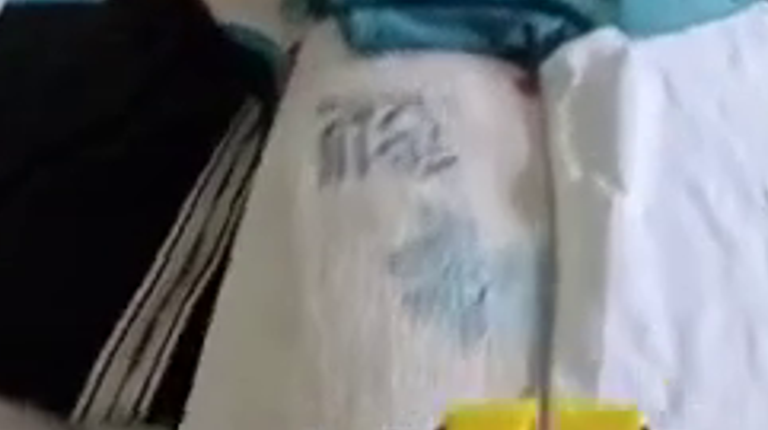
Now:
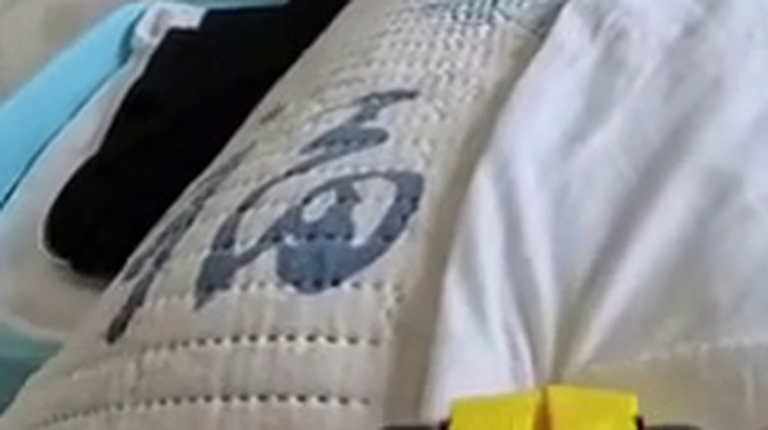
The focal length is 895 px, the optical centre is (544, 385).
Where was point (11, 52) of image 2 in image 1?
out of view
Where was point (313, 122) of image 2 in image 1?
out of view
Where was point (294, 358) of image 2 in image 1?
out of view
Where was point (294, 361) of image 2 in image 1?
out of view
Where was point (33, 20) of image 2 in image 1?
out of view
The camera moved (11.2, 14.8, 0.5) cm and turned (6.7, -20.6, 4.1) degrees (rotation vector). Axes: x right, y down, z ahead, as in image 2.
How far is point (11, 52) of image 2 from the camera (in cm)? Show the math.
Match in image 1: out of view, so can't triangulate
Depth by eye: about 132.7 cm
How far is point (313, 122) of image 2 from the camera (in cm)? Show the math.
Match in image 1: out of view, so can't triangulate
Depth by eye: about 25.6 cm
